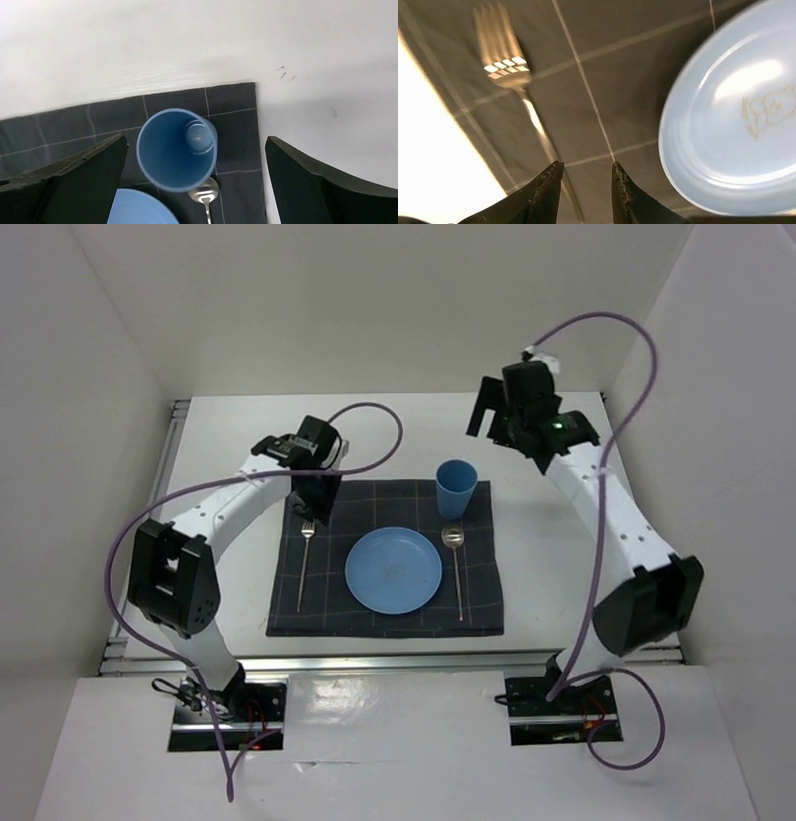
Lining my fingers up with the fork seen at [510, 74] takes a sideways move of 5.8cm left.
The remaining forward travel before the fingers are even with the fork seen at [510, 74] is 8.3cm.
